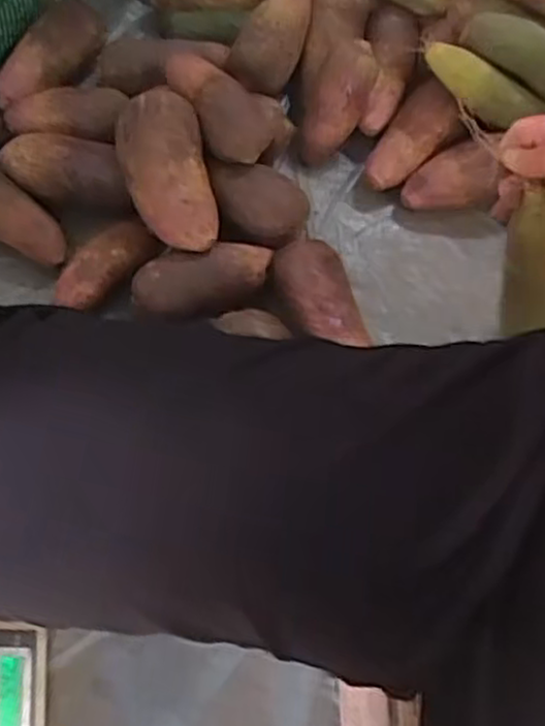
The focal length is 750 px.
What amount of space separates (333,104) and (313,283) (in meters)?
0.23

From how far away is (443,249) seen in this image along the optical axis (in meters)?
0.86

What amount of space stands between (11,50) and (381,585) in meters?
0.76

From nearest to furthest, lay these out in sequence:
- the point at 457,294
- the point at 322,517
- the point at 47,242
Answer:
the point at 322,517
the point at 47,242
the point at 457,294

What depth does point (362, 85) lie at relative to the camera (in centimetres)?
81.2

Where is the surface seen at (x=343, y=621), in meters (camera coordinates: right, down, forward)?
(0.028, 0.106, 0.343)

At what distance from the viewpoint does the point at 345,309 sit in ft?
2.38

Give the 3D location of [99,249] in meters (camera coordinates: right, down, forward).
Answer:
(-0.172, -0.113, 0.729)

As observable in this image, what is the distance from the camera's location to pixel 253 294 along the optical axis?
74.7cm

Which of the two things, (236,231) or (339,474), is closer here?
(339,474)

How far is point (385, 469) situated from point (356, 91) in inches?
23.76

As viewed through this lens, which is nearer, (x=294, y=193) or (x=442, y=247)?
(x=294, y=193)

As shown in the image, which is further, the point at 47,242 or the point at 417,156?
the point at 417,156

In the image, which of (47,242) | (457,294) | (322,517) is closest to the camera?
(322,517)

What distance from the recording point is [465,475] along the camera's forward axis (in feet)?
1.09

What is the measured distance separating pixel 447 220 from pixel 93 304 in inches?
16.74

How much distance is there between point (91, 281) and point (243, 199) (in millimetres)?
175

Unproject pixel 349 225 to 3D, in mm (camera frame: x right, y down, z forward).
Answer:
(86, -157, 848)

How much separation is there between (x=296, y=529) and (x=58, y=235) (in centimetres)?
53.8

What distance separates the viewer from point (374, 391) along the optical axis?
0.33 metres

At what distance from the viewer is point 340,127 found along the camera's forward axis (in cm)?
83.5

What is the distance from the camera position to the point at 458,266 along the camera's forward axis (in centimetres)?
85.4

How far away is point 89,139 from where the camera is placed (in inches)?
30.06
